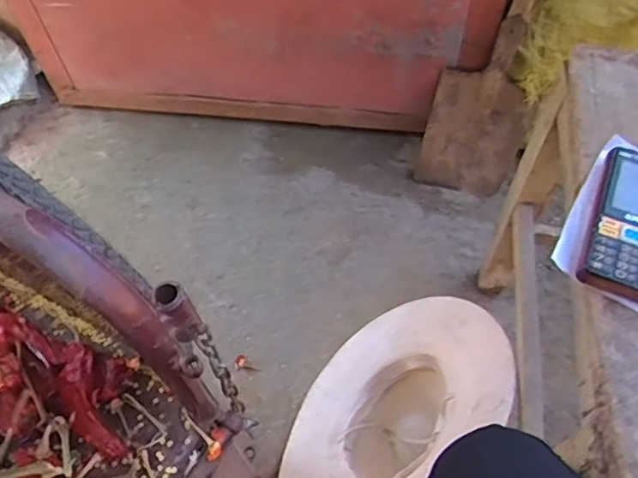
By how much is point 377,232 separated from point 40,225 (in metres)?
0.737

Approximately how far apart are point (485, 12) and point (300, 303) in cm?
50.4

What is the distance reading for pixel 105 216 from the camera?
1027 mm

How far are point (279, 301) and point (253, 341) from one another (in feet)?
0.241

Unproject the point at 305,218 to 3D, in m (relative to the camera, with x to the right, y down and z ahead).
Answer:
(-0.023, -0.036, 1.000)

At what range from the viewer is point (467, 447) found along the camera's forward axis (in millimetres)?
419

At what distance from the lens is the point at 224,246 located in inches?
38.71

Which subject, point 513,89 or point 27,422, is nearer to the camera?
point 27,422

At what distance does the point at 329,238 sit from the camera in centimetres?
97.2

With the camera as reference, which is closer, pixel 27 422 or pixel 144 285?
pixel 27 422

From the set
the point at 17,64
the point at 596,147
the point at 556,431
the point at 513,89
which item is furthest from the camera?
the point at 17,64

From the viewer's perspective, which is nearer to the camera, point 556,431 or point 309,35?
point 556,431

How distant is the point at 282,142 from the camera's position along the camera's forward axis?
108.5 centimetres

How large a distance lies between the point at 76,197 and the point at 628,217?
0.908 m

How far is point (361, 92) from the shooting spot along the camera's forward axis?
0.977 metres

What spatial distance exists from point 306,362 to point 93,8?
652mm

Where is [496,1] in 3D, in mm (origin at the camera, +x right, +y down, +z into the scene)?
(245, -328, 803)

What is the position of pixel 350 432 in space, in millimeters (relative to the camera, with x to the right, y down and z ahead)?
(42, 258, 777)

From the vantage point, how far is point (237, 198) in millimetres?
1021

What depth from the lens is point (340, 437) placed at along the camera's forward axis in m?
0.739

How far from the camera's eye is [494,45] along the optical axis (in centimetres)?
85.0

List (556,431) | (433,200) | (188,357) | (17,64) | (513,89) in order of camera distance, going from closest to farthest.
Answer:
1. (188,357)
2. (556,431)
3. (513,89)
4. (433,200)
5. (17,64)

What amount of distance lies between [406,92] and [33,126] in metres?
0.703
